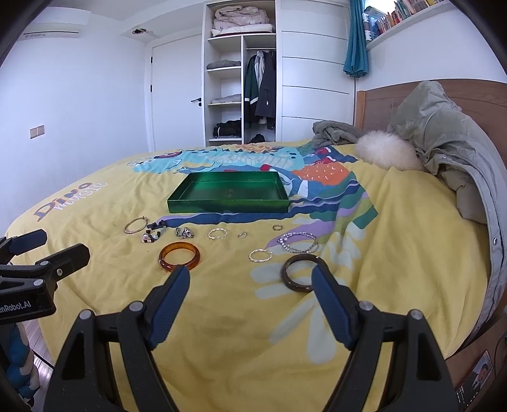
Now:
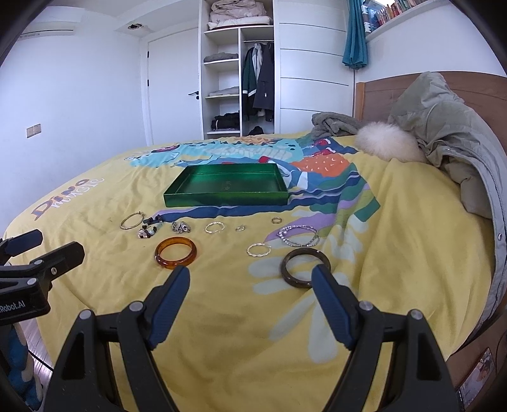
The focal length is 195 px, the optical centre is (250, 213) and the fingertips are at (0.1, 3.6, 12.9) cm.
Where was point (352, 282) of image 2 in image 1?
[349, 287]
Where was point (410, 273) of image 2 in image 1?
[406, 278]
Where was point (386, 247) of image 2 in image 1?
[383, 253]
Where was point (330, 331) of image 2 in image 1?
[329, 332]
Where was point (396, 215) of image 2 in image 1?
[393, 223]
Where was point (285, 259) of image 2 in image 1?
[286, 264]
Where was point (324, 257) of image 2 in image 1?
[323, 263]
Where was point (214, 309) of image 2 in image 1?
[217, 312]
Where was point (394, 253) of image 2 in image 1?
[390, 259]
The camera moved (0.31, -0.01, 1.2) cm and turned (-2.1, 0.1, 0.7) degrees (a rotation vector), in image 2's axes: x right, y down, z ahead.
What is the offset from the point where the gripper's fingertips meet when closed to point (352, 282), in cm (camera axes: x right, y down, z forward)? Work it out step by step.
Match in image 1: (349, 287)
Lens distortion: too large to triangulate
Estimated depth ≈ 23.4 cm
Right of the camera ≈ 14.2 cm
Down from the camera ≈ 9.7 cm
Offset = (right, down, depth) − fingertips = (14.2, 9.7, 23.4) − (0.1, 3.6, 12.9) = (14.1, 6.1, 10.5) cm
Would the fingertips close on that exact spot? no
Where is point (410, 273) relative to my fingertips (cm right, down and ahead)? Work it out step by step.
Match in image 1: (406, 278)
Lens distortion: too large to triangulate
Estimated depth ≈ 17.8 cm
Right of the camera ≈ 20.4 cm
Down from the camera ≈ 7.7 cm
Offset = (right, down, depth) − fingertips = (20.4, 7.7, 17.8) − (0.1, 3.6, 12.9) = (20.3, 4.1, 4.9) cm
Would the fingertips close on that exact spot? no
